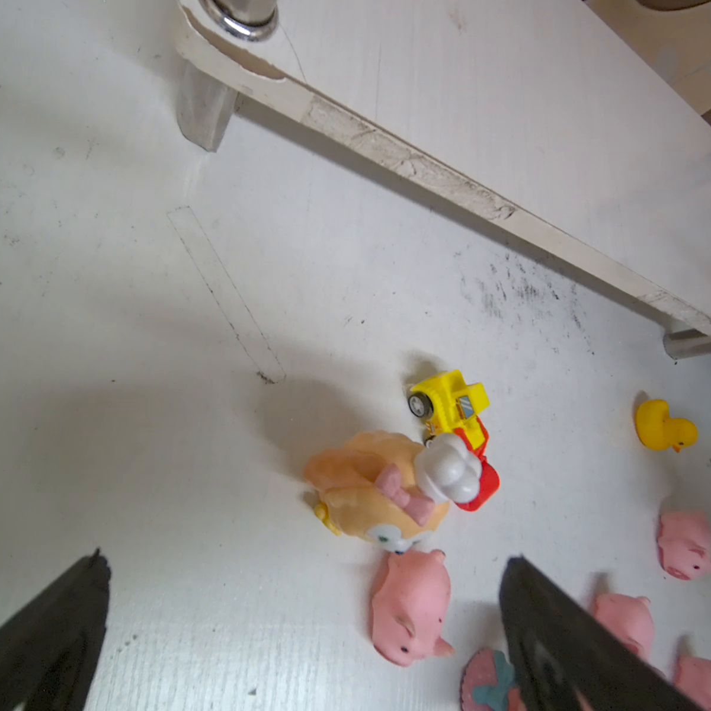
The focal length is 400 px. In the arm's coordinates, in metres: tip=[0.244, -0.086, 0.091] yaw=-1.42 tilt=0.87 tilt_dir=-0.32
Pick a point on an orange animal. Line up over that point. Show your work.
Orange animal: pixel (358, 493)
Going straight down, the gripper lands at: (210, 536)
Offset right in the picture ≈ 0.040 m
Offset up in the picture ≈ 0.016 m
Picture right, in the arm's axes = (cos(yaw), sin(yaw)) = (cos(-1.42), sin(-1.42)) = (0.150, -0.989)
Picture up, in the arm's axes = (-sin(yaw), cos(yaw)) = (0.989, 0.150)
Move = offset right · picture right + offset up · picture up = 0.040 · (0.150, -0.989) + 0.016 · (0.989, 0.150) = (0.022, -0.037) m
Target = tip + move = (0.244, -0.086) + (0.022, -0.037) = (0.266, -0.123) m
Length of the move = √(0.022² + (-0.037)²) = 0.043 m
Already lined up (within 0.02 m)? 0.043 ≥ 0.02, so no
